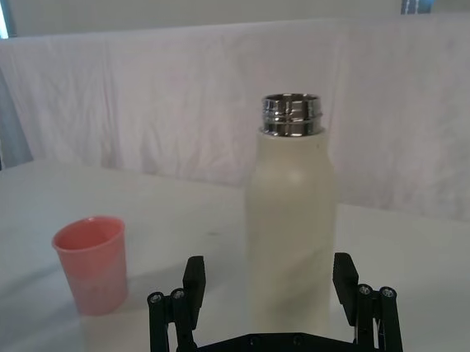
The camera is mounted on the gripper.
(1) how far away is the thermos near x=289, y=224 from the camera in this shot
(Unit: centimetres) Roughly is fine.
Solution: 21
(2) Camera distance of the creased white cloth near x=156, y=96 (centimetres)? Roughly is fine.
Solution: 72
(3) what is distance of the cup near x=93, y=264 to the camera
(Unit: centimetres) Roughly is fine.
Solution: 31
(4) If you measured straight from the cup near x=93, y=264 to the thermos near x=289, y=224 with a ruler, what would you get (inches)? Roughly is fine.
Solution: 8
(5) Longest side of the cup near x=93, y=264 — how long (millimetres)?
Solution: 101
